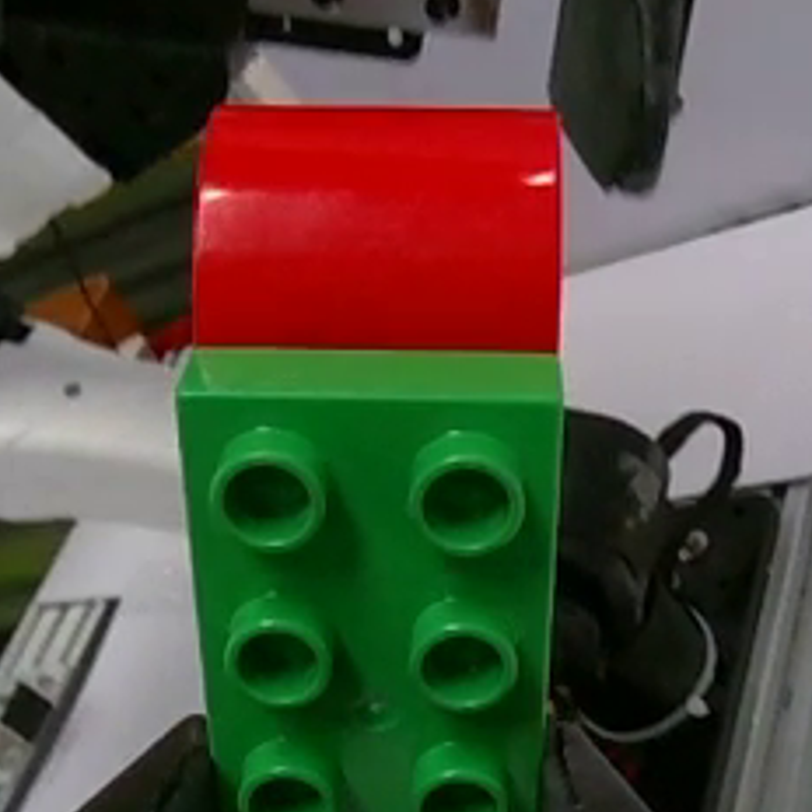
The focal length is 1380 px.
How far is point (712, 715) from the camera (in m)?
0.56
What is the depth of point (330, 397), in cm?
11.1
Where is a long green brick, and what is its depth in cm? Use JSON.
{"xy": [369, 488], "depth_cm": 11.6}
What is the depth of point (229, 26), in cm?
22.6
